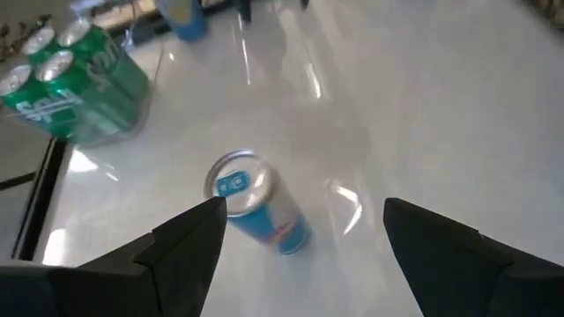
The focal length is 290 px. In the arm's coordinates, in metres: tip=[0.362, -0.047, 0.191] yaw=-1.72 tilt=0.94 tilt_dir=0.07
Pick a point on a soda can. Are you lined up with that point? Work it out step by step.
Soda can: at (243, 180)
Where the gripper would land if lowered vertically: (355, 287)
Gap right in the picture ≈ -0.056 m
Gap up in the picture ≈ 0.051 m
Picture right, in the arm's axes = (cos(yaw), sin(yaw)) = (cos(-1.72), sin(-1.72)) = (-0.149, -0.989)
Picture up, in the arm's axes = (-sin(yaw), cos(yaw)) = (0.989, -0.149)
Move = gap right × picture right + gap up × picture up = -0.056 × (-0.149, -0.989) + 0.051 × (0.989, -0.149) = (0.059, 0.048) m
Target = tip + move = (0.362, -0.047) + (0.059, 0.048) = (0.421, 0.001) m
Distance to move = √(0.059² + 0.048²) = 0.076 m
Lined up (within 0.02 m)? 0.076 ≥ 0.02, so no
